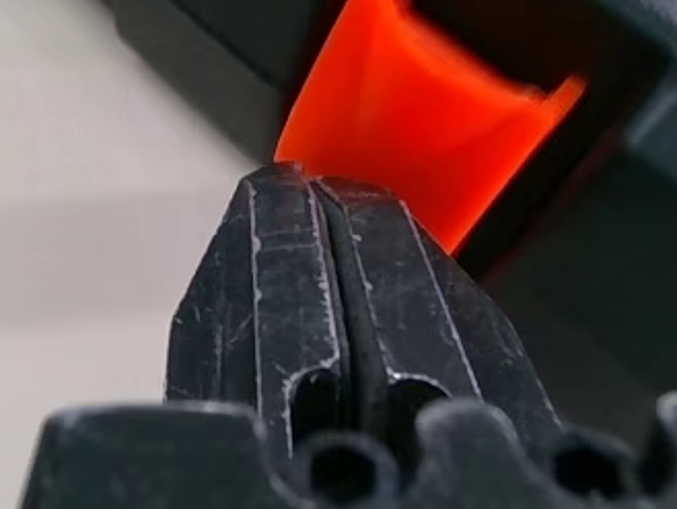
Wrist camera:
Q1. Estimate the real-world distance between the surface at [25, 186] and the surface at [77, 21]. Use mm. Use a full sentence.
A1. In the real scene, the surface at [25, 186] and the surface at [77, 21] are separated by 38 mm, point to point.

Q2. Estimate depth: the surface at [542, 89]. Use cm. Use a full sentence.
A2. From the lens, the surface at [542, 89] is about 9.4 cm away.

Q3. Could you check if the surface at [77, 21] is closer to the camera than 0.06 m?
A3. no

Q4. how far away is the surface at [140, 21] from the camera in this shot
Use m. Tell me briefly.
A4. The surface at [140, 21] sits 0.134 m from the camera.

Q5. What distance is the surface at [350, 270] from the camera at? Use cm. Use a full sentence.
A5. Along the camera's viewing axis, the surface at [350, 270] is 8.0 cm out.

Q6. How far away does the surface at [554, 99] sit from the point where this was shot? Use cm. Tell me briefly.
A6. The surface at [554, 99] sits 9.0 cm from the camera.

